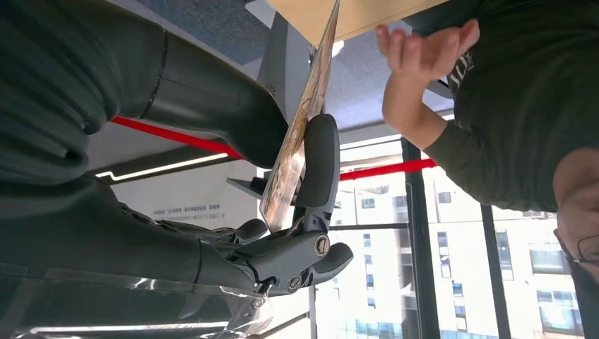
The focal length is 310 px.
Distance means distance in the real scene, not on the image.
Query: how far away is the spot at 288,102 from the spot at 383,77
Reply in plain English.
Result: 1.41 m or so.
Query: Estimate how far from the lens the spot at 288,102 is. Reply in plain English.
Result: 1.37 m from the camera.
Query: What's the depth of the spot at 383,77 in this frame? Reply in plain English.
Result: I'd estimate 2.48 m.
